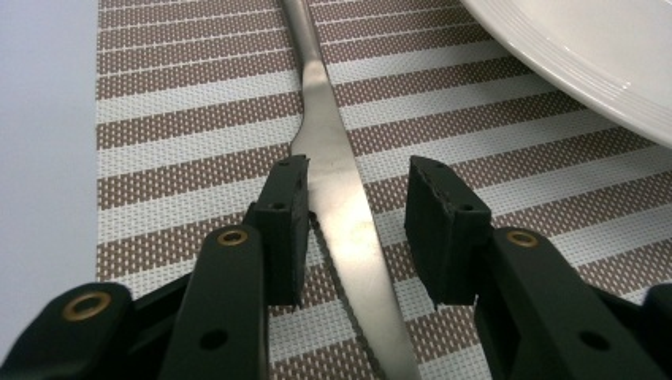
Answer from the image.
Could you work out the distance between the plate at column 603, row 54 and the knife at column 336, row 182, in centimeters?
12.9 centimeters

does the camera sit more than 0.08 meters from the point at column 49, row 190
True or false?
true

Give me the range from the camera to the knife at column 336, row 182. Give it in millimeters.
115 millimeters

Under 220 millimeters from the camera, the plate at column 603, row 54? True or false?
true

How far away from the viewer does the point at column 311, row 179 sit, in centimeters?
11.5 centimeters

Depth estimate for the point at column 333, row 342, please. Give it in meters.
0.095 meters

